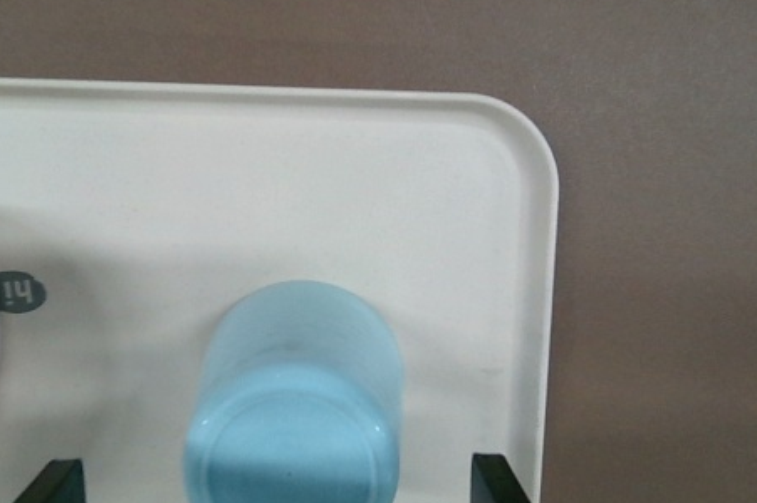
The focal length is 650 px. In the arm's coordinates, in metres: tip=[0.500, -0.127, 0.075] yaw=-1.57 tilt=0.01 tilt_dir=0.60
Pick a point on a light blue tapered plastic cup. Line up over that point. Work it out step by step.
Light blue tapered plastic cup: pixel (292, 426)
Where the gripper would land: (281, 469)
Offset right in the picture ~ 0.003 m
Offset up in the picture ~ 0.015 m
Picture right, in the arm's axes = (cos(yaw), sin(yaw)) = (cos(-1.57), sin(-1.57)) = (0.001, -1.000)
Picture up, in the arm's axes = (-sin(yaw), cos(yaw)) = (1.000, 0.001)
Move = offset right * picture right + offset up * picture up = 0.003 * (0.001, -1.000) + 0.015 * (1.000, 0.001) = (0.015, -0.003) m
New position = tip + move = (0.500, -0.127) + (0.015, -0.003) = (0.515, -0.130) m
Length of the move = sqrt(0.015**2 + (-0.003)**2) = 0.015 m
Lined up before moving (within 0.02 m)? 0.015 < 0.02, so yes
